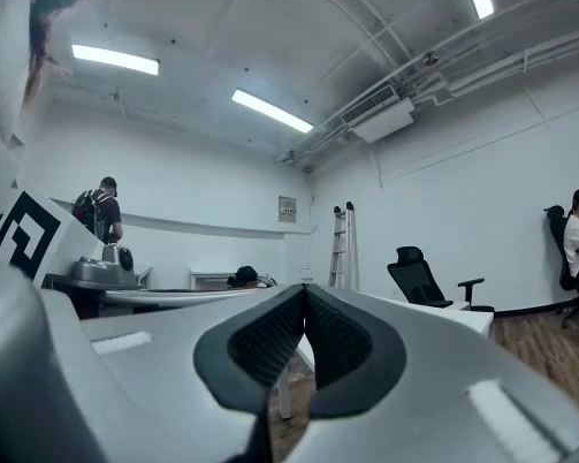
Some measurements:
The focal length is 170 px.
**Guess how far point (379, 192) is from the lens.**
I'd estimate 243 centimeters.

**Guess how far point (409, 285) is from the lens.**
I'd estimate 125 centimeters.

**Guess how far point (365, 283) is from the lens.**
I'd estimate 256 centimeters.

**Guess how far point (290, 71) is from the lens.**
I'd estimate 169 centimeters.

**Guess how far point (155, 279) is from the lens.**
I'd estimate 215 centimeters.

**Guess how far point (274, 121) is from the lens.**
I'd estimate 255 centimeters.

